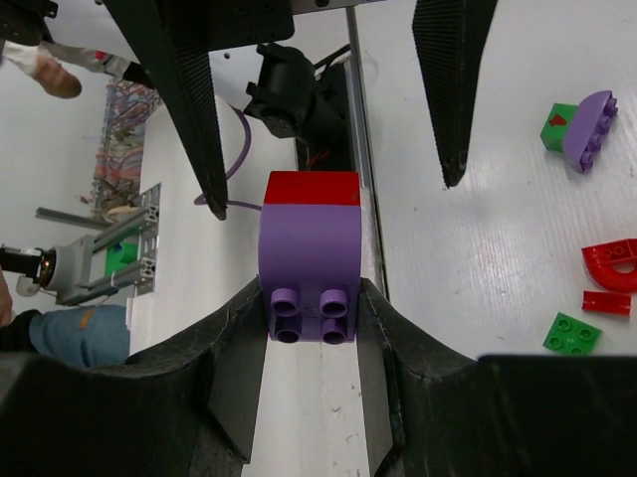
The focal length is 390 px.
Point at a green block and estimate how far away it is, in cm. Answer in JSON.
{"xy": [571, 337], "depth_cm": 30.8}
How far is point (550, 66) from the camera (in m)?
0.38
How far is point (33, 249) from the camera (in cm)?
96.5
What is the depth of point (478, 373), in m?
0.04
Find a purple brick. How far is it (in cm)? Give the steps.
Pixel: (309, 242)
Opposite edges: (259, 273), (360, 275)
Size in pixels = √((360 − 259)² + (275 − 273)²) = 101 px
Real size ≈ 3.1 cm
Distance = focal length × real size / size in pixels = 390 × 3.1 / 101 = 12.0 cm
